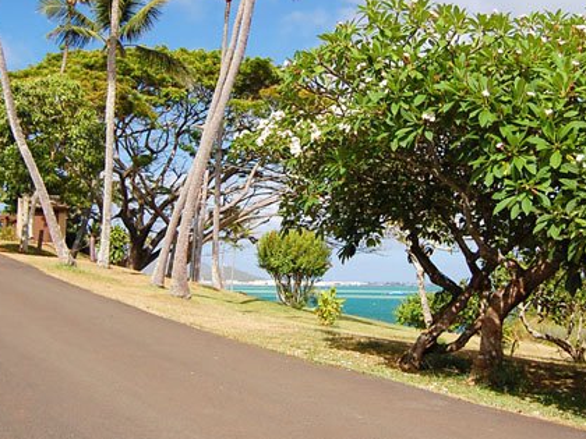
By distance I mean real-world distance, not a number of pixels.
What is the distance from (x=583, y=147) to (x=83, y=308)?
9.75 meters

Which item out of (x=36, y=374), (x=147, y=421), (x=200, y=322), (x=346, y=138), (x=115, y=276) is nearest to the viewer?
(x=147, y=421)

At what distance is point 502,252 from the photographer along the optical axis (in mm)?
11558

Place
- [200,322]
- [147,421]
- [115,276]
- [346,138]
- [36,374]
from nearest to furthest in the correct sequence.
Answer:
[147,421] < [36,374] < [346,138] < [200,322] < [115,276]

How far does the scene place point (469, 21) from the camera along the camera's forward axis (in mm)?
9105

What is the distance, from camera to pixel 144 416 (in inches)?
271

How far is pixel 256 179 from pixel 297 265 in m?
4.70

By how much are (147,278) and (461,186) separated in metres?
17.4

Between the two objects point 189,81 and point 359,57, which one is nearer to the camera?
point 359,57

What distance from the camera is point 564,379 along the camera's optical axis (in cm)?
1262

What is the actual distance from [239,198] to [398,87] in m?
27.8

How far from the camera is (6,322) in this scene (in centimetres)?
1185

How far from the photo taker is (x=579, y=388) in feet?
38.5

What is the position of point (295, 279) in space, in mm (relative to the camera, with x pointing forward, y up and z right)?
(36150, -2758, 119)

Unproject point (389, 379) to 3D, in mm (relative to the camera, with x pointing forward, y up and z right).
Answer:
(9852, -2017, 1236)

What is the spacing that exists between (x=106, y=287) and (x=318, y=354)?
8.97 metres

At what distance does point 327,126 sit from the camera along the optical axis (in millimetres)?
10338

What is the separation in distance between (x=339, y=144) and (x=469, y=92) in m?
2.59

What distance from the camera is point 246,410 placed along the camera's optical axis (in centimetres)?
732

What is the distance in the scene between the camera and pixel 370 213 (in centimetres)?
1230

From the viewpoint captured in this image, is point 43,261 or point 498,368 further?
point 43,261

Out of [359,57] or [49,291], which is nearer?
[359,57]

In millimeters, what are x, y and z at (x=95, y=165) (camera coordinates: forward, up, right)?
(31734, 2280, -8109)
